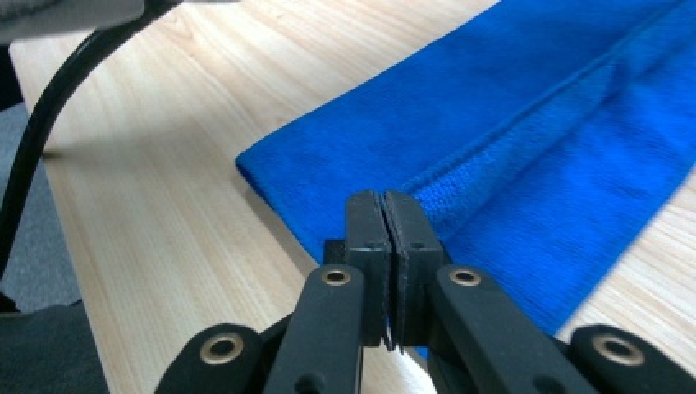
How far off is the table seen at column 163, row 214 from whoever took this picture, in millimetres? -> The camera is 185 millimetres from the table seen at column 163, row 214.
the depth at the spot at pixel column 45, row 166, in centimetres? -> I'd say 22 centimetres.
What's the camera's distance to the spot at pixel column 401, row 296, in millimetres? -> Estimated at 77 millimetres.
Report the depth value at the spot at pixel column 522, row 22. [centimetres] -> The spot at pixel column 522, row 22 sits about 25 centimetres away.
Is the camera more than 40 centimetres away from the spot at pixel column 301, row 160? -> No.
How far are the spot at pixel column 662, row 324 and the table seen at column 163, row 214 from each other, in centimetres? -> My estimate is 22 centimetres.
